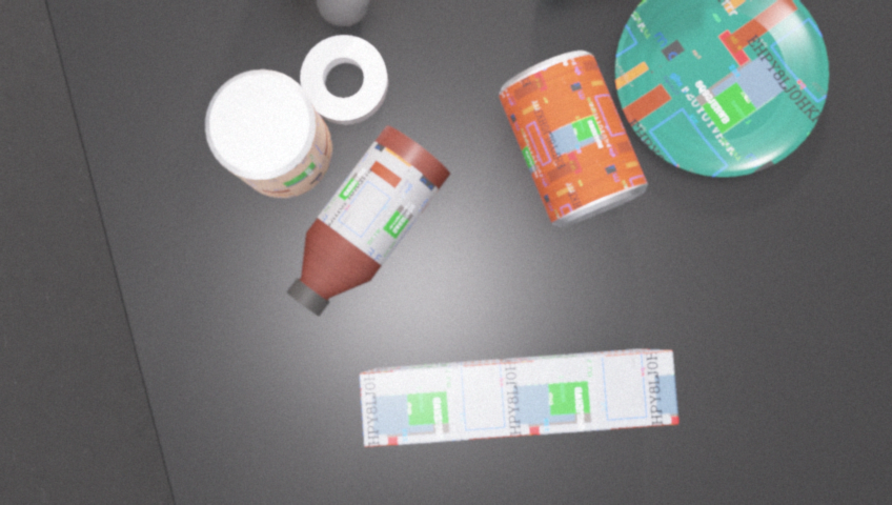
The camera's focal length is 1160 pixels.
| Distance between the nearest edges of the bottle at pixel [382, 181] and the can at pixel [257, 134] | 19 millimetres |
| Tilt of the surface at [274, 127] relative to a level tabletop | 0 deg |
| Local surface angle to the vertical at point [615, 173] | 68 deg |
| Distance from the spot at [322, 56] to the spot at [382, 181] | 118 millimetres |
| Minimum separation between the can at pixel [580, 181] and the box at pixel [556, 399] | 92 millimetres |
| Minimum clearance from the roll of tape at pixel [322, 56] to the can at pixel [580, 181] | 86 millimetres |
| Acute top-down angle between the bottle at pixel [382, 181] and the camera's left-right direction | 53 deg |
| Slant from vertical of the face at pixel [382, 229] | 55 deg |
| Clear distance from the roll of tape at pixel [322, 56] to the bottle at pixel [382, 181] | 20 millimetres |
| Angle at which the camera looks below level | 86 deg |
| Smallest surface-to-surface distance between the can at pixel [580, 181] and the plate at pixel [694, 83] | 16 millimetres |
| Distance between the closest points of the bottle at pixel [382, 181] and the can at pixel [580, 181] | 54 millimetres |
